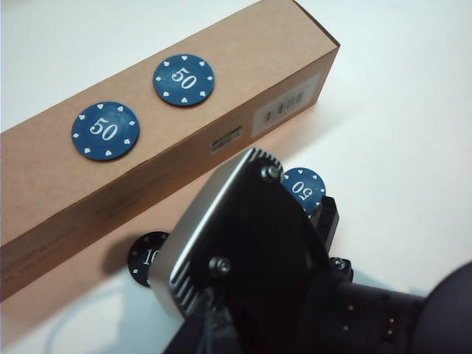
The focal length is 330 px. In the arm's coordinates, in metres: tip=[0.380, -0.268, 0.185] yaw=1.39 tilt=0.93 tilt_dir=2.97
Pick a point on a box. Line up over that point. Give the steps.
Box: pixel (269, 54)
Going straight down, the gripper lands at: (229, 321)
Error right in the picture ≈ 0.024 m
Error up in the picture ≈ 0.165 m
Picture right, in the arm's axes = (cos(yaw), sin(yaw)) = (cos(1.39), sin(1.39)) = (0.180, 0.984)
Picture up, in the arm's axes = (-sin(yaw), cos(yaw)) = (-0.984, 0.180)
Move = error right · picture right + error up · picture up = 0.024 · (0.180, 0.984) + 0.165 · (-0.984, 0.180) = (-0.158, 0.053) m
Target = tip + move = (0.380, -0.268) + (-0.158, 0.053) = (0.222, -0.215) m
Distance to move = √((-0.158)² + 0.053²) = 0.167 m
Lined up already (within 0.02 m)? 0.167 ≥ 0.02, so no
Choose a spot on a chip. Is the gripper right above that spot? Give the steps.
Chip: pixel (184, 77)
Going straight down, the gripper lands at: (229, 321)
Error right in the picture ≈ -0.031 m
Error up in the picture ≈ 0.141 m
Picture right, in the arm's axes = (cos(yaw), sin(yaw)) = (cos(1.39), sin(1.39)) = (0.180, 0.984)
Picture up, in the arm's axes = (-sin(yaw), cos(yaw)) = (-0.984, 0.180)
Move = error right · picture right + error up · picture up = -0.031 · (0.180, 0.984) + 0.141 · (-0.984, 0.180) = (-0.144, -0.005) m
Target = tip + move = (0.380, -0.268) + (-0.144, -0.005) = (0.236, -0.273) m
Distance to move = √((-0.144)² + (-0.005)²) = 0.144 m
Lined up (within 0.02 m)? 0.144 ≥ 0.02, so no
